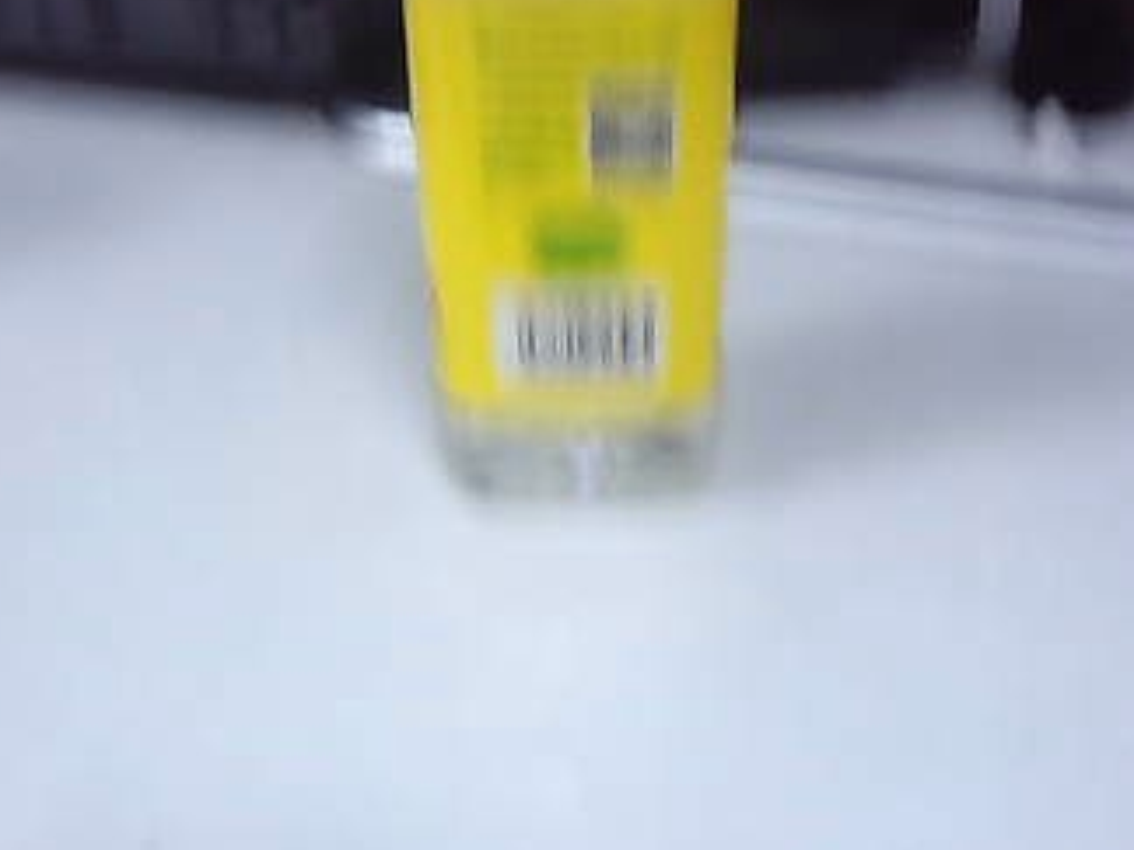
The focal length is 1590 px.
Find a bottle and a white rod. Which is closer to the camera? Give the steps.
Bottle: at (568, 120), depth ≈ 26.7 cm
White rod: at (1086, 236), depth ≈ 42.0 cm
Comparison: 26.7 < 42.0
Closer to the camera: bottle
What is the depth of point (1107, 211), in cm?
42.5
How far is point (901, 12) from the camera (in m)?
0.498
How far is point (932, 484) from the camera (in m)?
0.321
